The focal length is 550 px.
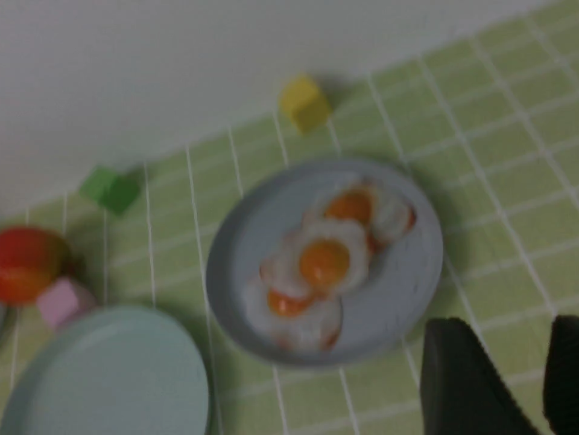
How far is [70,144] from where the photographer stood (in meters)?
0.575

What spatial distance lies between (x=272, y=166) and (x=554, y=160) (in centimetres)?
25.1

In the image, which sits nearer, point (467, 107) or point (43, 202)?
point (467, 107)

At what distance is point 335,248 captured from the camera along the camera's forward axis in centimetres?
44.6

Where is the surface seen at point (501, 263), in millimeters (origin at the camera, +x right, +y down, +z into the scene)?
(155, 33, 402)

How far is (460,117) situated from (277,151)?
177 millimetres

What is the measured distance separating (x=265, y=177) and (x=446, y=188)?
6.94 inches

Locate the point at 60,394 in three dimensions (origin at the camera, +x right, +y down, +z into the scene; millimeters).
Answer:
(-203, 157, 484)

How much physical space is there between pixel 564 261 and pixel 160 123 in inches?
15.59

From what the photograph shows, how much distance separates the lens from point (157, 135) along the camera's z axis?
0.582 meters

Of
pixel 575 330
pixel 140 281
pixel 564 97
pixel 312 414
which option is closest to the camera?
pixel 575 330

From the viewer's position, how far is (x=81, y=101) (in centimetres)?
53.2

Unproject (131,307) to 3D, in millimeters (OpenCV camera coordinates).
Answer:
(-145, 82, 499)

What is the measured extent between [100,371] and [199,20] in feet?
1.046

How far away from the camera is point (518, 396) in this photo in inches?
13.87

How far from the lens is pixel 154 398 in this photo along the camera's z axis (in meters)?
0.446

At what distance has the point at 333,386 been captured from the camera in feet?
1.306

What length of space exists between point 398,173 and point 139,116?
0.268 metres

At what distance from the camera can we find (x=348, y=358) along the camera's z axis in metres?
0.401

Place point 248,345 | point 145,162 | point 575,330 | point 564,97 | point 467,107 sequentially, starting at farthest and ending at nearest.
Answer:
1. point 145,162
2. point 467,107
3. point 564,97
4. point 248,345
5. point 575,330

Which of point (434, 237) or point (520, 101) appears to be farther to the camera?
point (520, 101)

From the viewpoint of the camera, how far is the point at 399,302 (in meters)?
0.411
